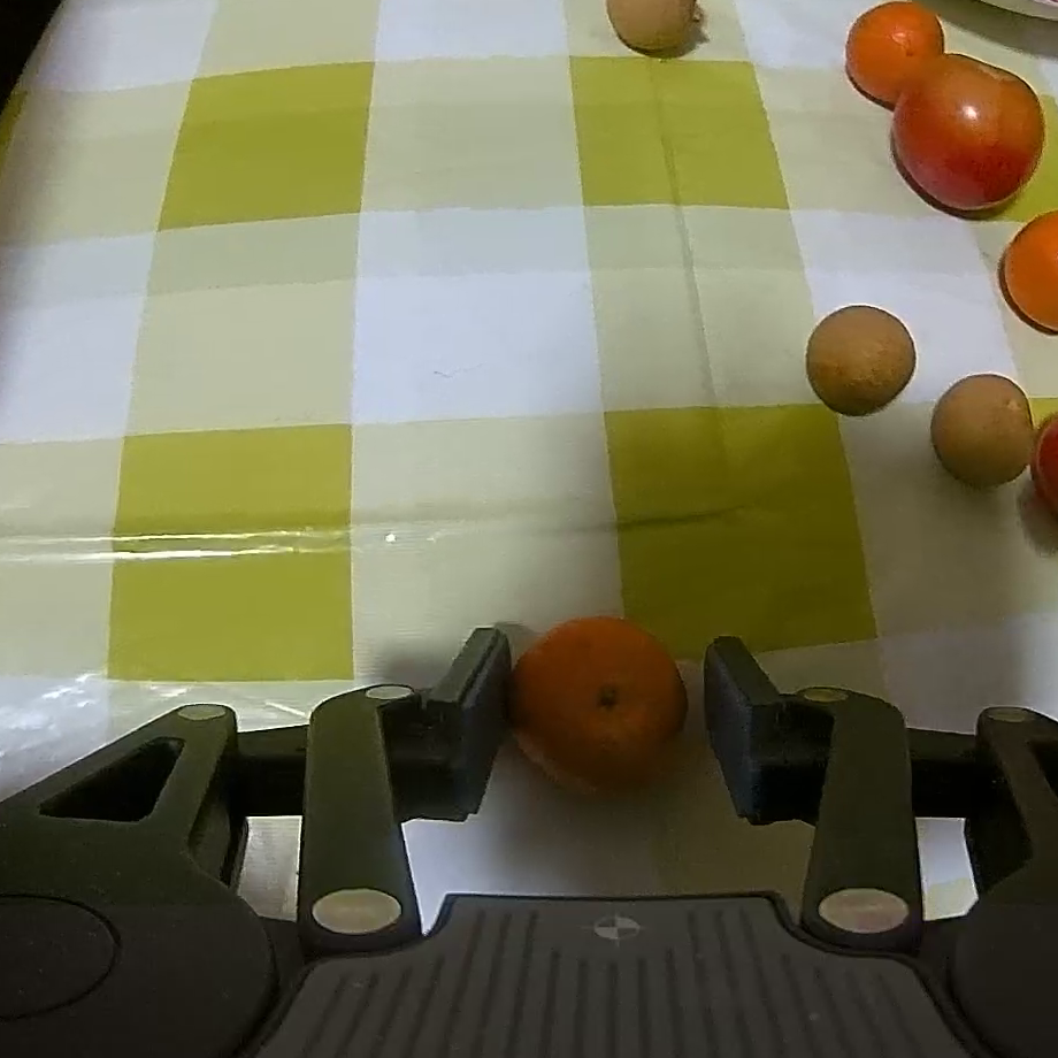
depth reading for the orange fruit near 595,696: 6 inches
